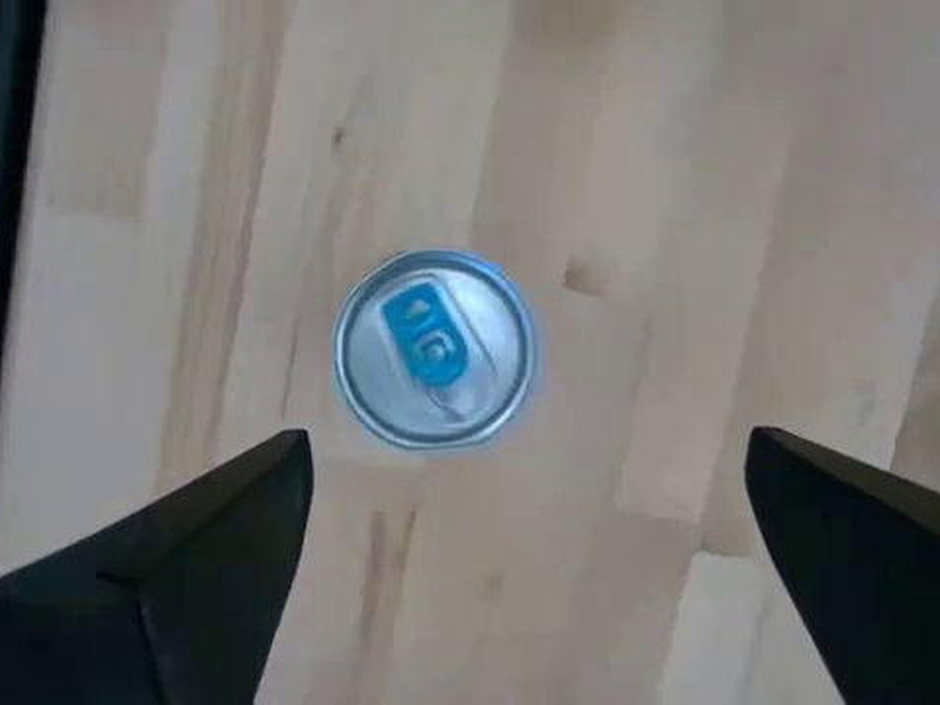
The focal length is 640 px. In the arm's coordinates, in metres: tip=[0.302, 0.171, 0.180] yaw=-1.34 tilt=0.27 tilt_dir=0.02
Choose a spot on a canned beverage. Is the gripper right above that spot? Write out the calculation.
Canned beverage: pixel (435, 335)
Where the gripper would land: (470, 355)
Gap right in the image ≈ -0.015 m
Gap up in the image ≈ 0.009 m
Image right, in the arm's axes = (cos(yaw), sin(yaw)) = (cos(-1.34), sin(-1.34)) = (0.229, -0.973)
Image up, in the arm's axes = (-sin(yaw), cos(yaw)) = (0.973, 0.229)
Move = gap right · image right + gap up · image up = -0.015 · (0.229, -0.973) + 0.009 · (0.973, 0.229) = (0.005, 0.017) m
Goal = tip + move = (0.302, 0.171) + (0.005, 0.017) = (0.307, 0.188) m
Distance to move = √(0.005² + 0.017²) = 0.018 m
Lined up (within 0.02 m)? 0.018 < 0.02, so yes
